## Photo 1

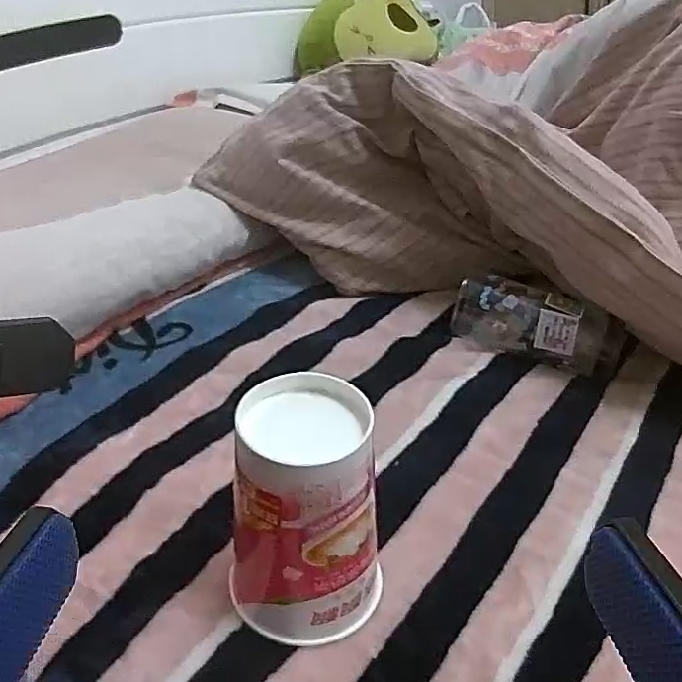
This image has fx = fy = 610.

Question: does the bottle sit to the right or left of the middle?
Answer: right

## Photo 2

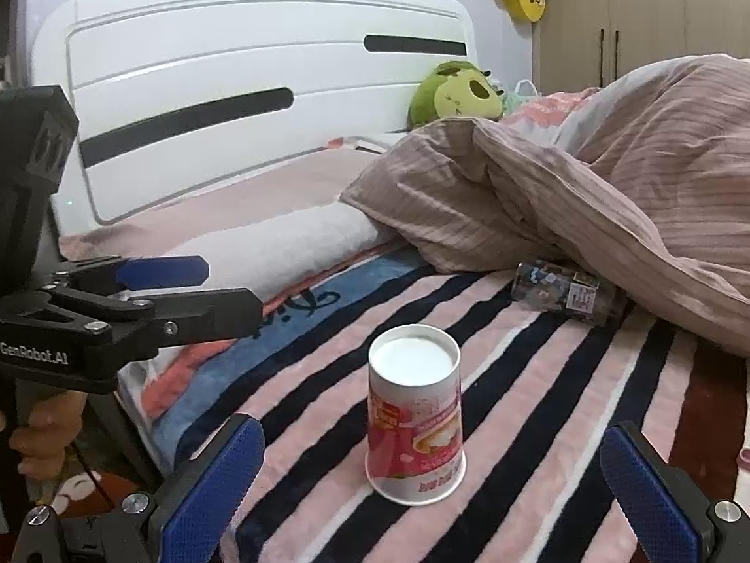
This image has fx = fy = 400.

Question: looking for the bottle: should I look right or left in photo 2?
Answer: right

